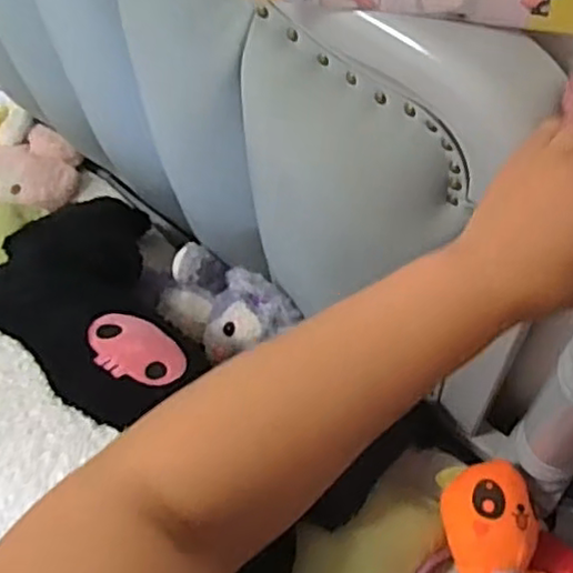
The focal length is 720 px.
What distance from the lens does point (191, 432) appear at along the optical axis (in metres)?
0.33

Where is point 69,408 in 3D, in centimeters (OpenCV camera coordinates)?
(-18.6, 10.3, 66.1)

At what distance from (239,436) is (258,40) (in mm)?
349

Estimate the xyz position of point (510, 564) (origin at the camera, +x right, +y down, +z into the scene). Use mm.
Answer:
(231, 285, 744)

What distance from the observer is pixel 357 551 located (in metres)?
0.77

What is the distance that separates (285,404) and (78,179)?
880mm

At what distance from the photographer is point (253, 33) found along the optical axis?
0.56 metres

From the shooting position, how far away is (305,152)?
601 millimetres

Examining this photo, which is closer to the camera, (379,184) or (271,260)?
(379,184)

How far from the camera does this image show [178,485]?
0.32 m

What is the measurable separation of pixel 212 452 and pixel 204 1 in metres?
0.39

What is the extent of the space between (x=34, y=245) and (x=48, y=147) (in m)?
0.35

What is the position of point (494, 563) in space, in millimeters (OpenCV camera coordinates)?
(214, 281, 741)

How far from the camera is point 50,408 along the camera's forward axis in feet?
2.17

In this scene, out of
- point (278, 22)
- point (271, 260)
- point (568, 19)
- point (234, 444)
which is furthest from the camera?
point (271, 260)

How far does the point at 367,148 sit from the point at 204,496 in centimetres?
32.2

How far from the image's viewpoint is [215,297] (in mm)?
897

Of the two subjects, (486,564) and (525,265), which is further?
(486,564)

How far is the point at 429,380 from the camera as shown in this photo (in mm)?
362

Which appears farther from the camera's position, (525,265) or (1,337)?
(1,337)

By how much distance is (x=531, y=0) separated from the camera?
0.39 metres

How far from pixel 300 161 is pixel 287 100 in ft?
0.18

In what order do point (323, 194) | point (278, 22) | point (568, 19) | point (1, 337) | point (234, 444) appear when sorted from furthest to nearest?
point (1, 337) > point (323, 194) > point (278, 22) > point (568, 19) > point (234, 444)
